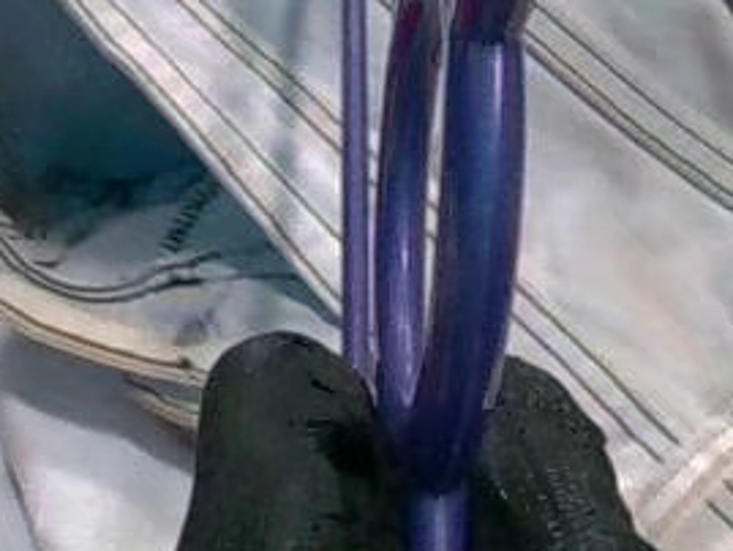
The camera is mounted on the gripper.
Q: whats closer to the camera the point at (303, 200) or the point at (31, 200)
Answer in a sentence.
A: Looking at the point at (303, 200) and the point at (31, 200), what sits nearer the lens is the point at (303, 200).
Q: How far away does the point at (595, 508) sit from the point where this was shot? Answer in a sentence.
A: The distance between the lens and the point at (595, 508) is 6.9 centimeters.
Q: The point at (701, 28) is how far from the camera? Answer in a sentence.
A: Seen from the camera, the point at (701, 28) lies at a depth of 25.5 centimeters.
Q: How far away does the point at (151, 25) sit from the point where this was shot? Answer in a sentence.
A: Measured from the camera, the point at (151, 25) is 24.7 centimeters away.
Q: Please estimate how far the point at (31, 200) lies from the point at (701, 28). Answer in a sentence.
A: The straight-line distance between the point at (31, 200) and the point at (701, 28) is 20.0 centimeters.
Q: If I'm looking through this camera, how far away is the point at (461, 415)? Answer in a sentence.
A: The depth of the point at (461, 415) is 6.6 centimeters.
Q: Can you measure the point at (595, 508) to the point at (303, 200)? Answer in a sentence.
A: The distance separating the point at (595, 508) and the point at (303, 200) is roughly 18.5 centimeters.
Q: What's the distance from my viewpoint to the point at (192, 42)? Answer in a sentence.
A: The depth of the point at (192, 42) is 25.1 centimeters.
